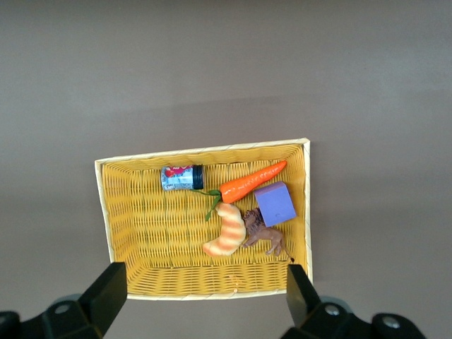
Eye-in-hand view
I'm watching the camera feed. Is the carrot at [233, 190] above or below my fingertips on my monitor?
above
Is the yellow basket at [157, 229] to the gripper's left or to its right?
left
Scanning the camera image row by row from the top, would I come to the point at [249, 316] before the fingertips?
no
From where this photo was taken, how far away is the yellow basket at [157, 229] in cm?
57.2
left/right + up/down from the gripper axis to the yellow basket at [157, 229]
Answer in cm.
left: 13.2, down: 11.1
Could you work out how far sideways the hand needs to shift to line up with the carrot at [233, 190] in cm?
right: 2.5
